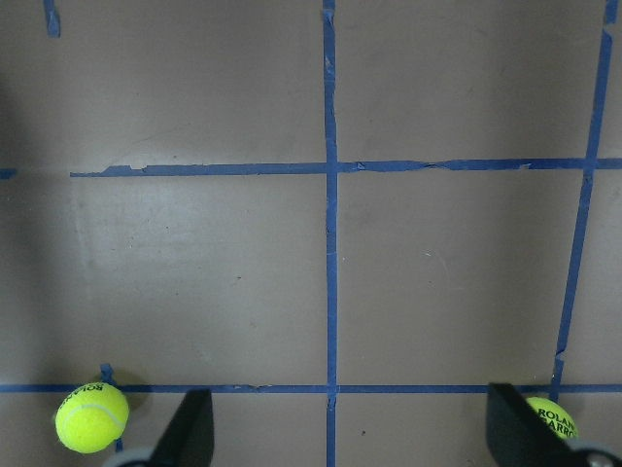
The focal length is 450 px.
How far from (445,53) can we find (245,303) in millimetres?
303

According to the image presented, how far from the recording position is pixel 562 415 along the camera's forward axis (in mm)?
448

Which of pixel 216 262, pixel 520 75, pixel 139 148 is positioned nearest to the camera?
pixel 520 75

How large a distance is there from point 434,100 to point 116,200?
1.034ft

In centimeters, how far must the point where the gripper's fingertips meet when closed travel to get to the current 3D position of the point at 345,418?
37.0

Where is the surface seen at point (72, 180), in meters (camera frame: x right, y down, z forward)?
(-0.235, -0.048, 0.431)

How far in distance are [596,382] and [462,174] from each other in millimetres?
276

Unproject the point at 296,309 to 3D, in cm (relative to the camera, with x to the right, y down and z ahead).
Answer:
(-2.1, 8.2, 46.3)

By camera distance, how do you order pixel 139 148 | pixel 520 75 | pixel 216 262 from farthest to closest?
pixel 216 262 → pixel 139 148 → pixel 520 75

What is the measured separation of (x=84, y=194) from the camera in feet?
1.428

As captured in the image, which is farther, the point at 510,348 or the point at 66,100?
the point at 510,348

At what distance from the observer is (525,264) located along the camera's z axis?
44.4cm

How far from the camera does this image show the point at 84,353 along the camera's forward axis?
0.484 m

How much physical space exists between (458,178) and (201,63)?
25.6cm

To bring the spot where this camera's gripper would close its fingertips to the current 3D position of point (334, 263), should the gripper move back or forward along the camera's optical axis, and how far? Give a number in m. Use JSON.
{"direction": "forward", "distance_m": 0.288}

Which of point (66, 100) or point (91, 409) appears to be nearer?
point (66, 100)

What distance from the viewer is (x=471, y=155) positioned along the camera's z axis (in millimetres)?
416

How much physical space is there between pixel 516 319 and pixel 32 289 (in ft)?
1.643

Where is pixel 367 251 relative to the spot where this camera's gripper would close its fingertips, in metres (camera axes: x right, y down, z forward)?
(0.040, -0.039, 0.284)

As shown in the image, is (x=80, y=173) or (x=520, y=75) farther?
(x=80, y=173)

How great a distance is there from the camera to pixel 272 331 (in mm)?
471

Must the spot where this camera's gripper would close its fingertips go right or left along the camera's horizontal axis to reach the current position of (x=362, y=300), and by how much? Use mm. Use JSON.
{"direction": "right", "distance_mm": 35}

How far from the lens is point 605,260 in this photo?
0.441 meters

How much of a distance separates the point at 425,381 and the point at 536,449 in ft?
1.280

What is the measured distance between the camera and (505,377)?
47.9cm

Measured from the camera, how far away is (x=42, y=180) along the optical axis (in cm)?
43.2

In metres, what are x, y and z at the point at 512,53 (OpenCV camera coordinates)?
(0.171, -0.155, 0.391)
